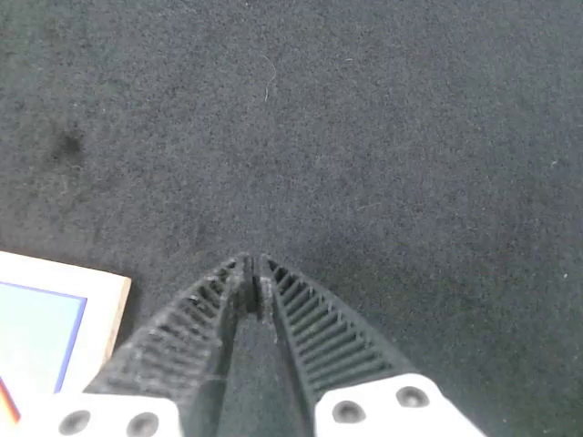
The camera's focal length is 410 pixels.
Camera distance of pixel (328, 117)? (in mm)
Approximately 175 millimeters.

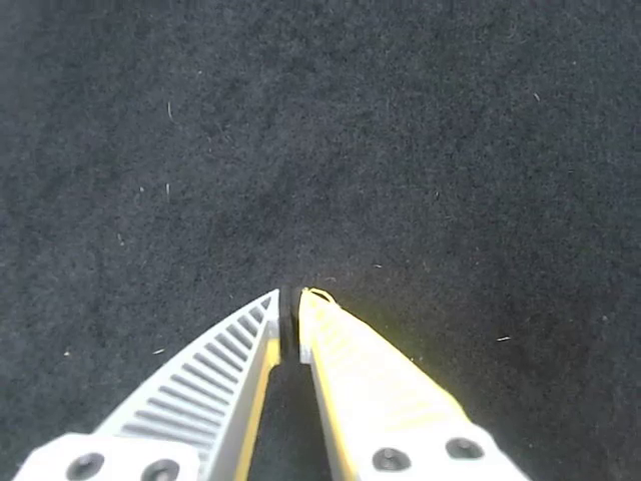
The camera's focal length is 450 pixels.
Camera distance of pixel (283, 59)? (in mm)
Approximately 164 millimeters.

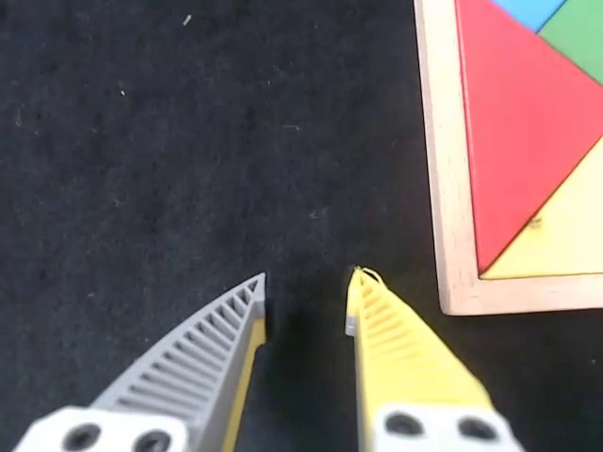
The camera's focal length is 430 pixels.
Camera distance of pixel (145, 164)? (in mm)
Approximately 144 millimeters.

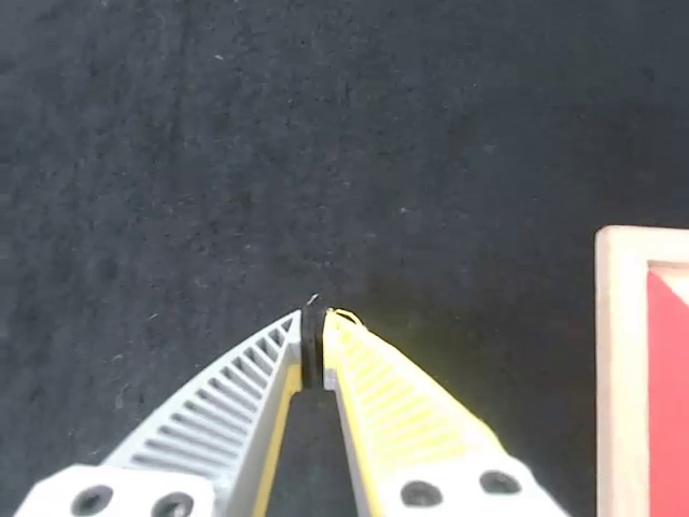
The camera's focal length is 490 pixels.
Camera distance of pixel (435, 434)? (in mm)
Approximately 87 millimeters.

